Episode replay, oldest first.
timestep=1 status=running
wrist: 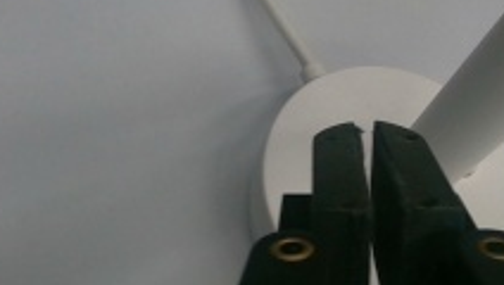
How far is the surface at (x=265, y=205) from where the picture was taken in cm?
Roughly 16.5 cm

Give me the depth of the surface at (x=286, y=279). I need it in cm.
Roughly 6.4 cm

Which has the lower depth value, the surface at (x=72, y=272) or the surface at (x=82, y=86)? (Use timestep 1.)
The surface at (x=72, y=272)

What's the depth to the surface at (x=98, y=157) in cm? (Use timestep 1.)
Roughly 19.3 cm

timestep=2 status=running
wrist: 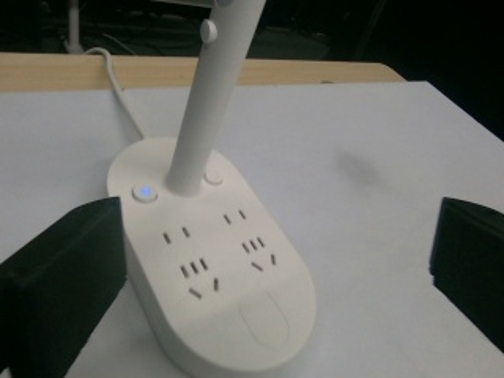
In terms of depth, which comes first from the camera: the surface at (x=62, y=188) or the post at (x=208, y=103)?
The post at (x=208, y=103)

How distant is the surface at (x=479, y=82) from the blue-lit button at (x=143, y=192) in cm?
Roughly 129.8 cm

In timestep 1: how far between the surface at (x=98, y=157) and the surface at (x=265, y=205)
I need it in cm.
Roughly 6.7 cm

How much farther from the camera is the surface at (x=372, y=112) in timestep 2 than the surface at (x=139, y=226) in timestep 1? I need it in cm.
31.1 cm

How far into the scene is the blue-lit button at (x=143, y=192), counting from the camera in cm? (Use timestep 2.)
Roughly 21.8 cm

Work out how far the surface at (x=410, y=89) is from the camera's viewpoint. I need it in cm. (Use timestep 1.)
Roughly 19.4 cm

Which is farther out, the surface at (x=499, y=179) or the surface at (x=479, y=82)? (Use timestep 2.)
The surface at (x=479, y=82)

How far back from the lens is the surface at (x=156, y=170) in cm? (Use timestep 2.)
Roughly 23.7 cm

